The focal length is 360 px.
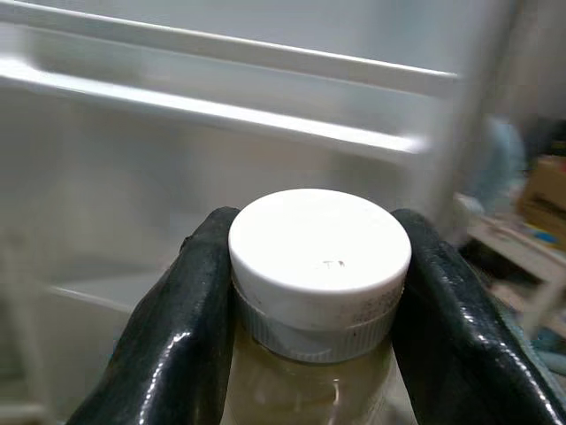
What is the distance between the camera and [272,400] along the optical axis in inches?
3.02

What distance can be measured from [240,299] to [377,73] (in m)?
0.19

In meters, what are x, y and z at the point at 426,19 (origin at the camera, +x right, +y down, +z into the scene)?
(0.094, -0.121, 0.233)

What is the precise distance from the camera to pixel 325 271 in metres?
0.06

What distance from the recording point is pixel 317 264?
0.207 feet

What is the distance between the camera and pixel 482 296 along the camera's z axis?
0.06 m

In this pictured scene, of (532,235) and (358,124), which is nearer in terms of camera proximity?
(358,124)

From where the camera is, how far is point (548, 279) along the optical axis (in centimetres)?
109.3

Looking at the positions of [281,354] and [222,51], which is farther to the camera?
[222,51]

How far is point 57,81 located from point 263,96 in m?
0.15

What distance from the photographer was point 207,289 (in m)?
0.06

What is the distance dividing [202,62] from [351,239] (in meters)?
0.21

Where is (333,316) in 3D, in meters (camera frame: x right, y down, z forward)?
(0.009, 0.019, 0.061)

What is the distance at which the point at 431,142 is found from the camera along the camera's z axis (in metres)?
0.23

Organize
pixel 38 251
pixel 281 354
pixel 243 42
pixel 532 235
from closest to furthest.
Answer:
pixel 281 354 < pixel 243 42 < pixel 38 251 < pixel 532 235

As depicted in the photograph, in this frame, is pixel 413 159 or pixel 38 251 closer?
pixel 413 159

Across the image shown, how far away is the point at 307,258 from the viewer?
6.5 centimetres

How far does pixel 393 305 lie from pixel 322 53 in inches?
7.58

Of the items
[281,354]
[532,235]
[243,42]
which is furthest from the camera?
[532,235]

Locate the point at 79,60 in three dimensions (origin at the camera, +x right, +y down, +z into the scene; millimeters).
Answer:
(-146, -106, 259)

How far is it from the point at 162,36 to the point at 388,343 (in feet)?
0.76

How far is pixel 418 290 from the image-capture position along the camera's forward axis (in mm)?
68

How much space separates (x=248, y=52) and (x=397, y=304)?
0.20 meters
